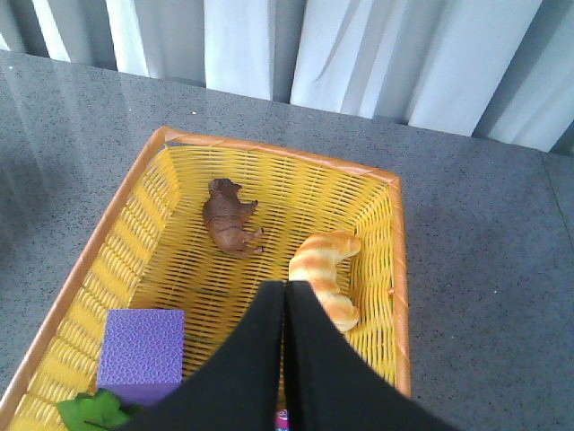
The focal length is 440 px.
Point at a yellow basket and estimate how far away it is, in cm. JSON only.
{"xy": [150, 256], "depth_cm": 45.9}
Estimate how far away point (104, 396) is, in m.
0.32
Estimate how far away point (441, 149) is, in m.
0.65
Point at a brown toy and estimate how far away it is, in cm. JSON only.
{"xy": [226, 215], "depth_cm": 47.6}
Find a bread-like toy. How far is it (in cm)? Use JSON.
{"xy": [316, 259], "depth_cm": 44.2}
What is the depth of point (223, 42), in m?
0.61
